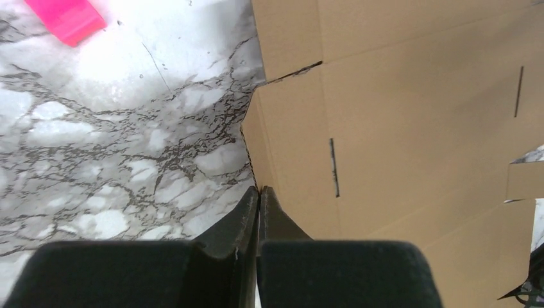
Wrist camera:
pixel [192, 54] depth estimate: 7.2 inches
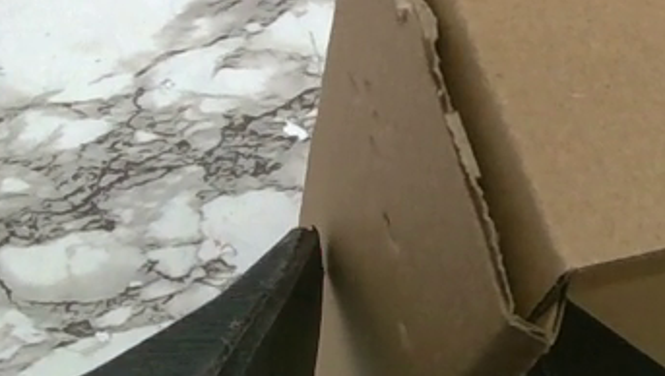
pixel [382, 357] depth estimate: 4.9 inches
